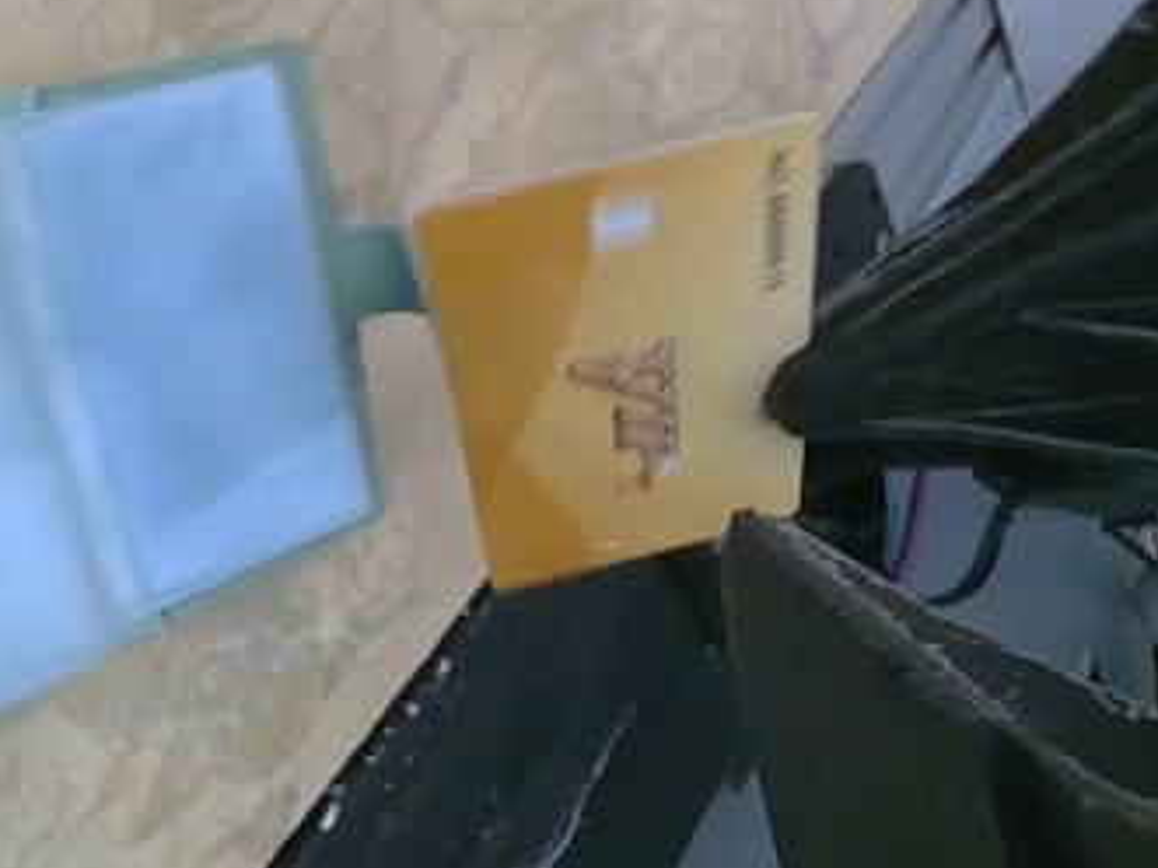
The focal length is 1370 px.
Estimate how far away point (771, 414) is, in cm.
20.8
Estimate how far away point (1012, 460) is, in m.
0.219
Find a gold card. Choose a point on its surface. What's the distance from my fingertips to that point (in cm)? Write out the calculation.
Where the fingertips would meet: pixel (331, 545), depth: about 14.8 cm
Gold card: pixel (620, 306), depth: about 18.9 cm
Forward = object depth - fingertip depth = 18.9 - 14.8 = 4.1 cm
Right of the fingertips: about 3.8 cm
Down from the fingertips: about -2.6 cm
Distance = sqrt(forward^2 + right^2 + down^2) = sqrt(4.1^2 + 3.8^2 + (-2.6)^2) = 6.2 cm
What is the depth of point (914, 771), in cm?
9.5
